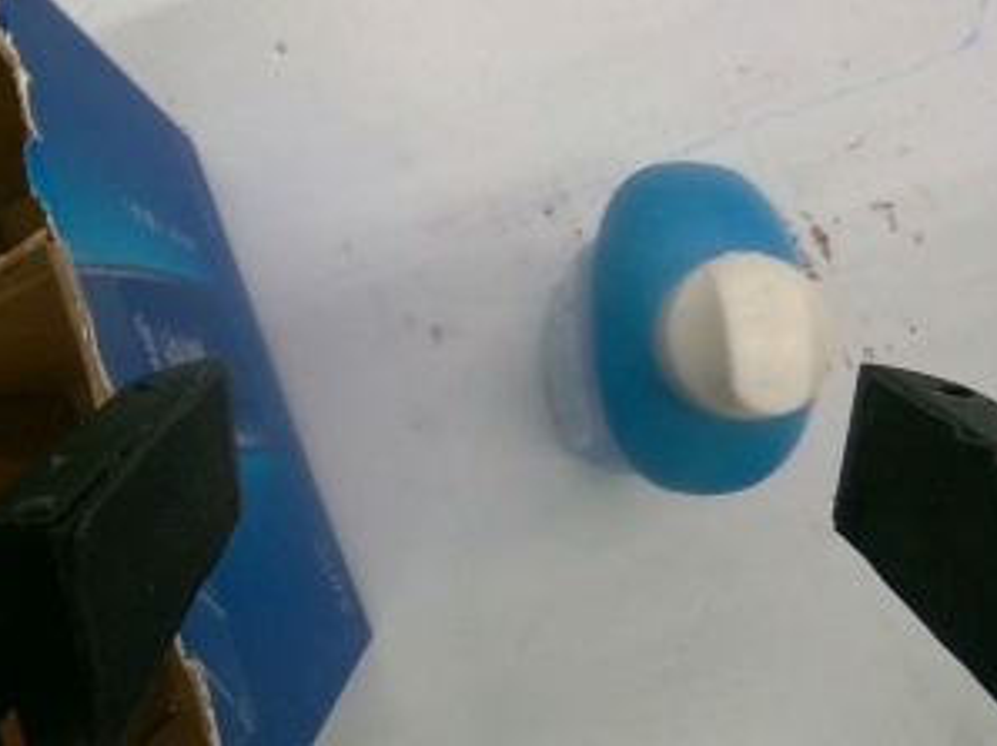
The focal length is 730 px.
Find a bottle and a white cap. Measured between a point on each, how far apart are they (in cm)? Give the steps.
Bottle: at (684, 322), depth ≈ 14.2 cm
White cap: at (744, 322), depth ≈ 13.4 cm
Difference across the image ≈ 0.9 cm
Depth difference = 14.2 - 13.4 = 0.8 cm
Total distance = √(difference across the image² + depth difference²) = √(0.9² + 0.8²) = 1.2 cm
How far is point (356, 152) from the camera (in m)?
0.34
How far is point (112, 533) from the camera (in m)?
0.07
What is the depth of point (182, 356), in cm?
22.4
